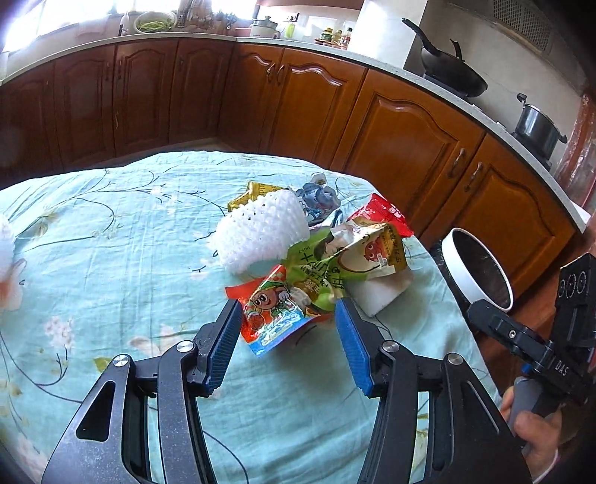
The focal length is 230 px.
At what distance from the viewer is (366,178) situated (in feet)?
2.600

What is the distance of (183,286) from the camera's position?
186mm

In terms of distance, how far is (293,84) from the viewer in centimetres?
83.6

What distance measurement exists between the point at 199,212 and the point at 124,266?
10.9 centimetres

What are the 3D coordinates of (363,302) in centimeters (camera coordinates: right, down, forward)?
(7.5, 5.7, 21.2)

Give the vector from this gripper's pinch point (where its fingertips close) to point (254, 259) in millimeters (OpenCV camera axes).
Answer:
(-27, -22, 58)

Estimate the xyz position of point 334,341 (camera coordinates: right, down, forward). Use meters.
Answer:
(0.042, 0.085, 0.186)

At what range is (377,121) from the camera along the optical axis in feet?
2.180

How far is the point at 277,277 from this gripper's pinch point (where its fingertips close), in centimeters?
4.6

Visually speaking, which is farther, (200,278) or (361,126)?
(361,126)

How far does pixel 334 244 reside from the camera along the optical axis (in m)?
0.212

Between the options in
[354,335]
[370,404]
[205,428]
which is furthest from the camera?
[370,404]

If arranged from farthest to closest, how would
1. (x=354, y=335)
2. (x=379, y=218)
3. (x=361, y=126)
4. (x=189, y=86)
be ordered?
(x=189, y=86)
(x=361, y=126)
(x=379, y=218)
(x=354, y=335)

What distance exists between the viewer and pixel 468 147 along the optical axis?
1.556 feet

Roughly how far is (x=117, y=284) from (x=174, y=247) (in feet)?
0.230

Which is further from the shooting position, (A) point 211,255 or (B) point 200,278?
(A) point 211,255

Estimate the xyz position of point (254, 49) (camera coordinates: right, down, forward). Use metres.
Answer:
(-0.173, -1.036, 0.885)

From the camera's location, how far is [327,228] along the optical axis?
231 millimetres

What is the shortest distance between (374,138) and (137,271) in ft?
2.595

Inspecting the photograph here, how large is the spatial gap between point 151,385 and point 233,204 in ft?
0.617

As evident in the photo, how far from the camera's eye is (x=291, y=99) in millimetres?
881

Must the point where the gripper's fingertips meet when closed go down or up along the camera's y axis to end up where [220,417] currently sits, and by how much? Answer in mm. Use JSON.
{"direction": "down", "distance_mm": 85}

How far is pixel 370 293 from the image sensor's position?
0.672ft

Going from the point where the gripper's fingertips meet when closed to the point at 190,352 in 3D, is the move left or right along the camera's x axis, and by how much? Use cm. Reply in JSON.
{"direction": "left", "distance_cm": 3.5}

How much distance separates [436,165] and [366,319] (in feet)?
2.052

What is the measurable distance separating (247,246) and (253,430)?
0.143 meters
